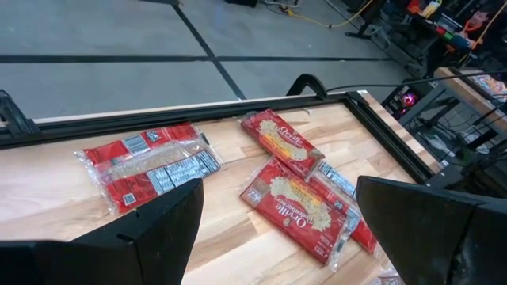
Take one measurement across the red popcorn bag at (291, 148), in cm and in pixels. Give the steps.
Actual size ~ 16.3 cm
Endpoints: (252, 115), (313, 168)
Size in pixels = sqrt((313 - 252)**2 + (168 - 115)**2) = 81 px
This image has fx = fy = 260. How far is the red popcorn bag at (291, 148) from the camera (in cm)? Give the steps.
Depth = focal length * actual size / size in pixels = 260 * 16.3 / 81 = 52.3 cm
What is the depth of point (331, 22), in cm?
472.9
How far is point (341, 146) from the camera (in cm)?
62.5
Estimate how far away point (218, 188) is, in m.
0.408
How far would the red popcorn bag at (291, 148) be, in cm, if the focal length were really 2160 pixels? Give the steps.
Depth = focal length * actual size / size in pixels = 2160 * 16.3 / 81 = 434.7 cm
